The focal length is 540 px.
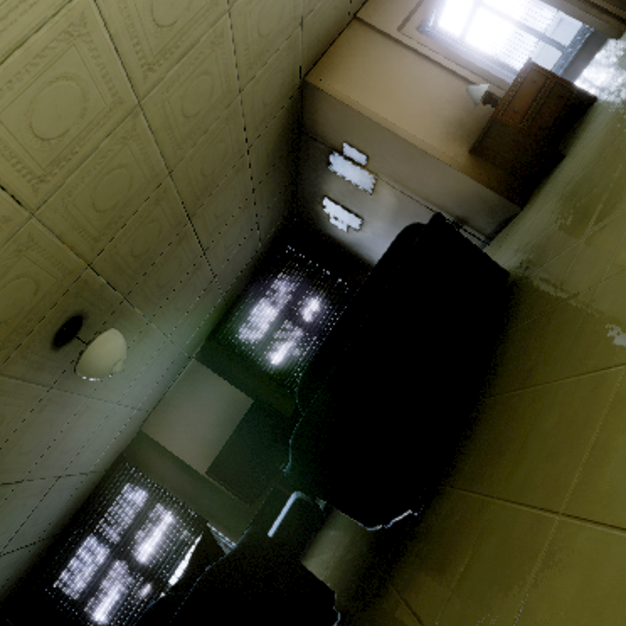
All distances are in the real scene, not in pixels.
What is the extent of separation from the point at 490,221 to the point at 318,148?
7.97 feet

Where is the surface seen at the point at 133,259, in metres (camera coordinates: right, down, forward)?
(-1.62, -0.52, 4.90)

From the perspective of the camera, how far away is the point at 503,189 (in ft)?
18.3

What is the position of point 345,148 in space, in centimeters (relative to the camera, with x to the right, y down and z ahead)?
(41, -209, 654)

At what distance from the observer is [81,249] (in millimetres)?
4028

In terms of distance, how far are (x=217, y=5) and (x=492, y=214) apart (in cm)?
374

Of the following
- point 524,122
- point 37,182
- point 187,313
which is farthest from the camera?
point 187,313

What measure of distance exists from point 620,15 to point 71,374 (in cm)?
742

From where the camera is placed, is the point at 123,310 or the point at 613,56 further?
the point at 613,56

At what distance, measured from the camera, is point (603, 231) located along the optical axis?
2613 mm

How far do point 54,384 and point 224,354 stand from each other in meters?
4.10

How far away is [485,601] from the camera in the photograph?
5.60 ft

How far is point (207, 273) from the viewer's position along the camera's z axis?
7.02m

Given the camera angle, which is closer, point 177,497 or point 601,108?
point 601,108

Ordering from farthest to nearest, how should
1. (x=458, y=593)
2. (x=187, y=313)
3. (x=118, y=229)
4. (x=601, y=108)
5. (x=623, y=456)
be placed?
(x=187, y=313)
(x=601, y=108)
(x=118, y=229)
(x=458, y=593)
(x=623, y=456)

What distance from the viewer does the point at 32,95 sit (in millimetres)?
2698

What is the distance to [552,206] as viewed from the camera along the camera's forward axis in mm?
4158

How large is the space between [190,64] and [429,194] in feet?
11.4

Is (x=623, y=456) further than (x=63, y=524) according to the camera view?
No

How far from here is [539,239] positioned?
3908 millimetres

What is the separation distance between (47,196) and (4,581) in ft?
20.1

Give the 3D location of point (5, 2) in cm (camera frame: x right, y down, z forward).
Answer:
(-134, -137, 224)

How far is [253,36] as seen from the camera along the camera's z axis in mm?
4261
